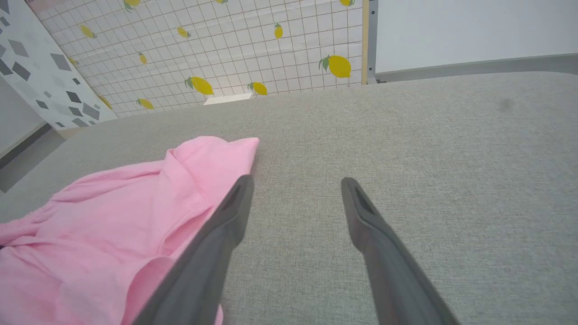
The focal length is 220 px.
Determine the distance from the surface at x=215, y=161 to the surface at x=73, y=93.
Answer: 125.1 cm
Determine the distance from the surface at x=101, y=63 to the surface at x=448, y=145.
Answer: 121.9 cm
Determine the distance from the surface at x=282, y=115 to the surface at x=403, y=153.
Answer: 17.3 cm
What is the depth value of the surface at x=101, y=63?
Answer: 89.7 cm
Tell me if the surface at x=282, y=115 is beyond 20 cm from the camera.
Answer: yes
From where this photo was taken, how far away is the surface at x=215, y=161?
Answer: 26.1 cm
